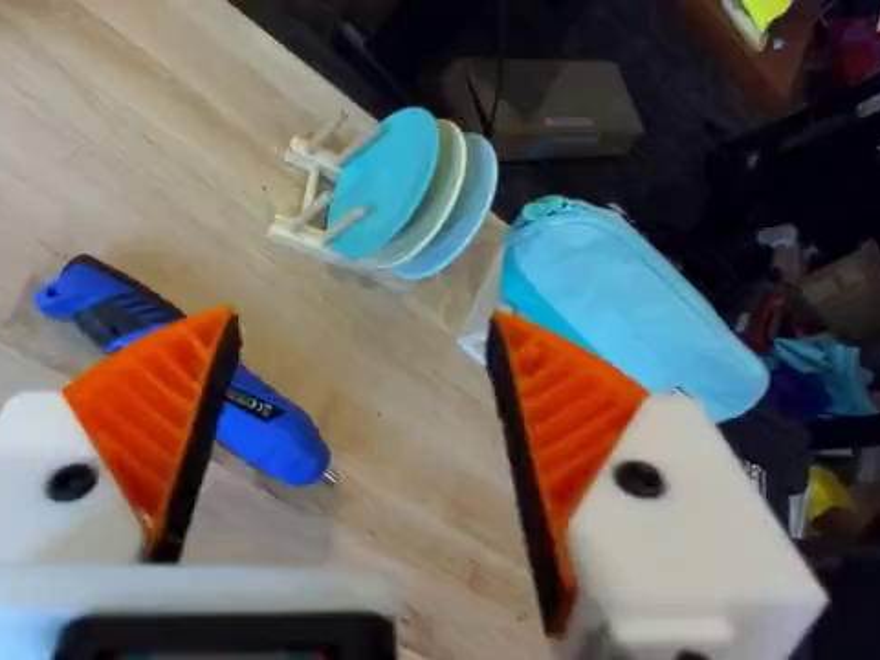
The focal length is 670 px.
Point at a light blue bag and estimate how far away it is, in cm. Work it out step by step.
Position in the image: (627, 312)
Endpoints: (506, 232), (769, 374)
Span in pixels = √((769 - 506)² + (374 - 232)²) = 299 px
Actual span ≈ 21.9 cm
Distance from the camera = focal length · actual span / span in pixels = 670 · 21.9 / 299 = 49.1 cm
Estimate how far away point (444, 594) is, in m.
0.487
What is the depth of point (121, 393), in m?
0.149
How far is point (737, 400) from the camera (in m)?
0.507
